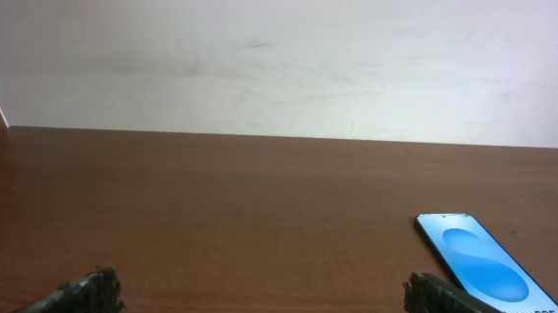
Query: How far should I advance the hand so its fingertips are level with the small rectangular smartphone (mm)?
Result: About 180 millimetres.
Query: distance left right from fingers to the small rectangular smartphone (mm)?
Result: Right: 224 millimetres.
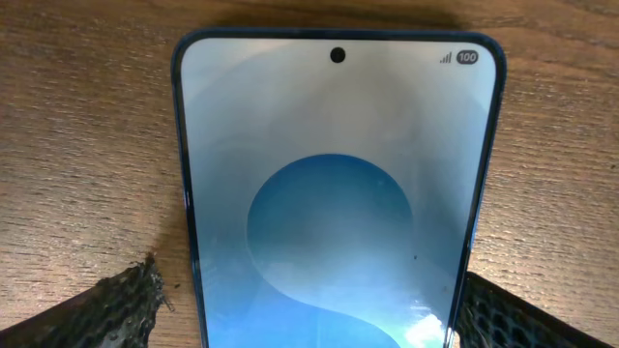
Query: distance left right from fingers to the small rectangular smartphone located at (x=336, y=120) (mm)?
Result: Right: 7 millimetres.
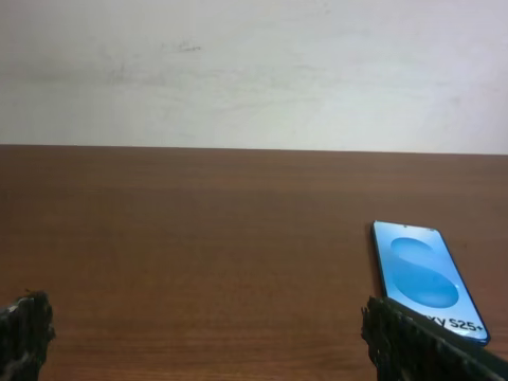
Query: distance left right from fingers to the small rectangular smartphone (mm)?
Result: Right: 204 millimetres.
